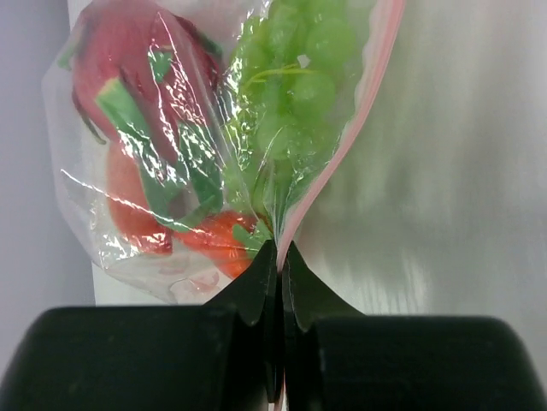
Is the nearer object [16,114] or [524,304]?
[524,304]

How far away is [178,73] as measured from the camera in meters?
0.19

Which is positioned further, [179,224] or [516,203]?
[179,224]

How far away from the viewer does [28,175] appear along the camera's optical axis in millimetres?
522

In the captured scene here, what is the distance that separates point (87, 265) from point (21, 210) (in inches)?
5.06

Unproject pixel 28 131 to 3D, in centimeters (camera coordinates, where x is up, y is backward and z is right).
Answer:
(12.0, -52.9, -40.0)

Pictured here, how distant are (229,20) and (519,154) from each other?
0.20 metres

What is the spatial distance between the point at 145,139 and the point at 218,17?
0.11 metres

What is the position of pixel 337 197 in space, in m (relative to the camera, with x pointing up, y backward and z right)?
(0.005, -0.180, 0.032)

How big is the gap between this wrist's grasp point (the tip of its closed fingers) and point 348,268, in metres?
0.05

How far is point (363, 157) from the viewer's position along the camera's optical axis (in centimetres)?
16.8

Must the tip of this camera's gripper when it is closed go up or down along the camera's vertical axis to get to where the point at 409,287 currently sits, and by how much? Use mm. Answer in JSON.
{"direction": "down", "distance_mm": 18}

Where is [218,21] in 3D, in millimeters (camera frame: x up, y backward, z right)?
(130, -234, -42)

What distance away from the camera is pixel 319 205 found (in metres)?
0.19

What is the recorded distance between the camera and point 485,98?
12.9 cm

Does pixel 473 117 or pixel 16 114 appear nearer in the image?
pixel 473 117

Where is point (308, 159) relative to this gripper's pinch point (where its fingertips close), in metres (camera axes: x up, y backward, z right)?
(0.040, -0.003, 0.013)

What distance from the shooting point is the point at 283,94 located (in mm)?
154

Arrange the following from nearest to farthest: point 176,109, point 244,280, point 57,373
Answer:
point 57,373
point 244,280
point 176,109

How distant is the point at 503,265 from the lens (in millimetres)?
127

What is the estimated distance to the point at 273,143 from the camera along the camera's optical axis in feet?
0.50

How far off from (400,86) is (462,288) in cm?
9.3

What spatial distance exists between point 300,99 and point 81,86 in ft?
0.47

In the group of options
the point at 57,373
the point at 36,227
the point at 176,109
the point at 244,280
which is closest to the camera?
the point at 57,373

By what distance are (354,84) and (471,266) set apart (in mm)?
96

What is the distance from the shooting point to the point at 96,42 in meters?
0.20

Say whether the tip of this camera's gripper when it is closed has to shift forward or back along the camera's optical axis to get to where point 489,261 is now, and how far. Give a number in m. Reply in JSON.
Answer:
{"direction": "back", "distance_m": 0.019}
